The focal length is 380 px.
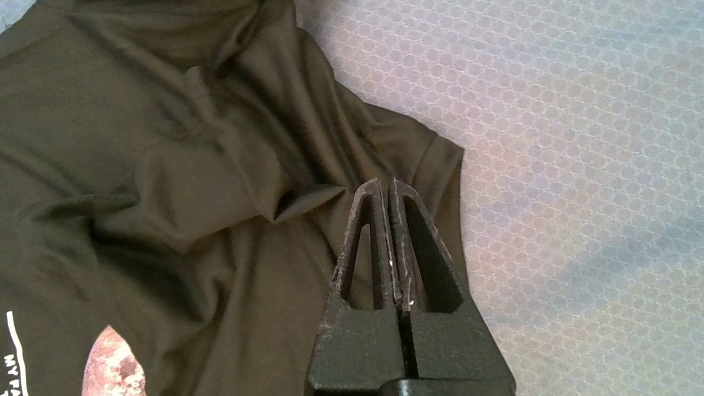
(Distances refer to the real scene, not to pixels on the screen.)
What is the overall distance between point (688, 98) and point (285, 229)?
22.1cm

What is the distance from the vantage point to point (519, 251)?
0.21m

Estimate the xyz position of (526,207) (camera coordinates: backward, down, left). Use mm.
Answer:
(-208, 5, -96)

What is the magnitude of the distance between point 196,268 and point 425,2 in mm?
192

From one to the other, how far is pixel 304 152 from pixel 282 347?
0.10m

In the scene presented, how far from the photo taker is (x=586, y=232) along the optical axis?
205 mm

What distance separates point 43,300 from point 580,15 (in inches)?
13.09

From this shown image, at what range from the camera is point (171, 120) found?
0.20m

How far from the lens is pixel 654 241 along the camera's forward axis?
199 millimetres

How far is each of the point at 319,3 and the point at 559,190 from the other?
0.17m

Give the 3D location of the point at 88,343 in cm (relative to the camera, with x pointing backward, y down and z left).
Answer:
(-20.6, 7.9, 14.4)

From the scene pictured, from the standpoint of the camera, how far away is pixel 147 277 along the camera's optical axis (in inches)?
7.65

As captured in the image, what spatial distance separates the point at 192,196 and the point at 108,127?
2.69 inches

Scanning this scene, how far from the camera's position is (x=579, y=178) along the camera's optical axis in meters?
0.20

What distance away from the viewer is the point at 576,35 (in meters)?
0.20

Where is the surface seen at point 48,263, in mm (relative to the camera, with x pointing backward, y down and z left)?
(-195, 34, 158)

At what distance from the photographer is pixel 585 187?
0.20 m

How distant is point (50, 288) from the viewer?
0.678ft
